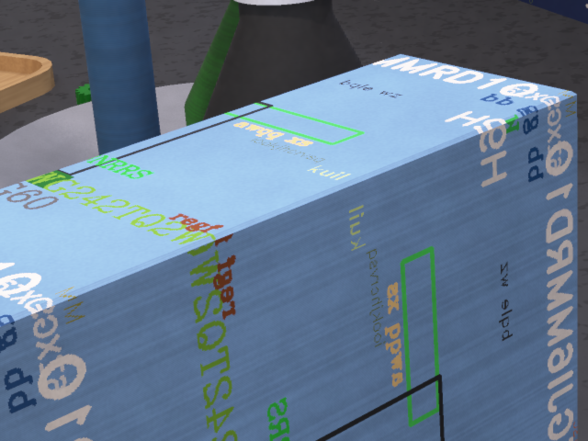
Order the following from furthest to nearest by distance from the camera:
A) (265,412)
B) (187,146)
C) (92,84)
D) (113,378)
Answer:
(92,84) > (187,146) > (265,412) > (113,378)

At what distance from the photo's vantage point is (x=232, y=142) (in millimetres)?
314

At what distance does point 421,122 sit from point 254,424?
0.078 m

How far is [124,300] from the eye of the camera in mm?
256

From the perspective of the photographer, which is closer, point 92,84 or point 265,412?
point 265,412

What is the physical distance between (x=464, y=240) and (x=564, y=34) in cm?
69.6

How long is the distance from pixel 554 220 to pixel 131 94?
0.126 meters

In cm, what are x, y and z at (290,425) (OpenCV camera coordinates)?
(-0.1, 4.2, 29.2)

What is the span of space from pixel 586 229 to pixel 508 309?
0.353 m

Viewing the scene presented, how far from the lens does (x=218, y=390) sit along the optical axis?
0.276 m

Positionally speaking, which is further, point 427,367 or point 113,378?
point 427,367

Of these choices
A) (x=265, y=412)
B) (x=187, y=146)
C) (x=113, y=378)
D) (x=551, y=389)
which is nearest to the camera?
(x=113, y=378)

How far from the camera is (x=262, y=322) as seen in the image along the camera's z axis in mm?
280

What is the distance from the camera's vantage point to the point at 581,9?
100.6 centimetres

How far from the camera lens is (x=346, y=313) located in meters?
0.296

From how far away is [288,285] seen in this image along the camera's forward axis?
28.2 cm

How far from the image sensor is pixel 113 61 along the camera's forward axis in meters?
0.392

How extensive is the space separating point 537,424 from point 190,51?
2.283 feet

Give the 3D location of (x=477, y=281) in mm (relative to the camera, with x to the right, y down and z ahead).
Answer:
(41, 14, 322)

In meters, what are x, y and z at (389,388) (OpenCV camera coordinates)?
(0.020, 0.036, 0.310)

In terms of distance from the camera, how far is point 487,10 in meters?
1.057

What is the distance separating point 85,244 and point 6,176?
50.4 centimetres

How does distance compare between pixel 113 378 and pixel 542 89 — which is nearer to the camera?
pixel 113 378
